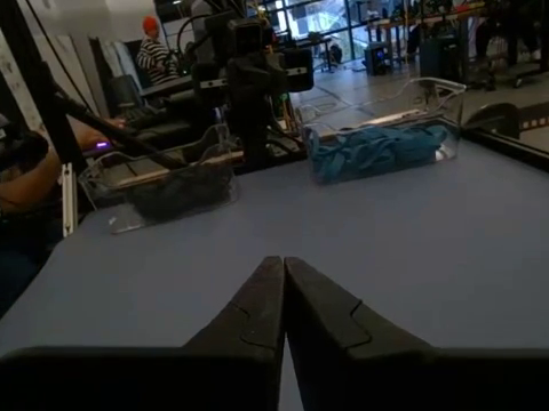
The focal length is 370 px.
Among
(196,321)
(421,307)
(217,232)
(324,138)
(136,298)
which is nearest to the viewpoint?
(421,307)

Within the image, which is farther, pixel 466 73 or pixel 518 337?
pixel 466 73

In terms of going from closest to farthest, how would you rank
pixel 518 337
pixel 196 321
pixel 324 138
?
pixel 518 337 → pixel 196 321 → pixel 324 138

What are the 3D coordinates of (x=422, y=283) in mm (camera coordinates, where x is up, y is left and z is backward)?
(-72, -134, -347)

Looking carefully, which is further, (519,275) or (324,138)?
(324,138)

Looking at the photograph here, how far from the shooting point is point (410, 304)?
0.327m

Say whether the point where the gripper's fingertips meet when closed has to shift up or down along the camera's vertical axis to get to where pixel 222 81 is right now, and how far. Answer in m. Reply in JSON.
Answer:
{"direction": "up", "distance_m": 0.210}

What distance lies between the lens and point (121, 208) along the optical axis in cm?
70.8

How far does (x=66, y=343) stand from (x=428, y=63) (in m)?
4.657

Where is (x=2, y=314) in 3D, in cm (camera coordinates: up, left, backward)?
(-13.9, 34.6, -44.8)

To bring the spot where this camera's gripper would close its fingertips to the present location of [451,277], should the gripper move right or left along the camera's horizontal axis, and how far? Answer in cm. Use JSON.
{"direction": "right", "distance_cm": 15.6}

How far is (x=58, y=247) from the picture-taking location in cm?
60.7

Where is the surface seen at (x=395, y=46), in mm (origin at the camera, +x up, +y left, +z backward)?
(1895, -1424, -4522)

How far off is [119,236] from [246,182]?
0.244m

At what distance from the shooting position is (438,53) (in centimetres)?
410.1

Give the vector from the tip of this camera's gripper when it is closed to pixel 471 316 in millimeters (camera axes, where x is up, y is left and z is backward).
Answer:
(-68, -151, -191)

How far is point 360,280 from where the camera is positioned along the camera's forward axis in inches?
14.59

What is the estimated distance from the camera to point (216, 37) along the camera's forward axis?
23.92 inches

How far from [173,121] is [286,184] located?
26.82 inches

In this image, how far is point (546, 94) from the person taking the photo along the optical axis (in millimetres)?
3539

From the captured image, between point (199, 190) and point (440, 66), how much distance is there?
4266 mm

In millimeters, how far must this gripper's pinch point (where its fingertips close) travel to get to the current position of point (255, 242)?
378

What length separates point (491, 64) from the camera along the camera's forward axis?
4.260 meters

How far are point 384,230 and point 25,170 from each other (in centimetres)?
75.9

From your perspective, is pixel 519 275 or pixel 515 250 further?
pixel 515 250

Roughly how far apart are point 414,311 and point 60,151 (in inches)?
27.36

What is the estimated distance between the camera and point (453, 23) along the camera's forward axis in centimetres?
429.2
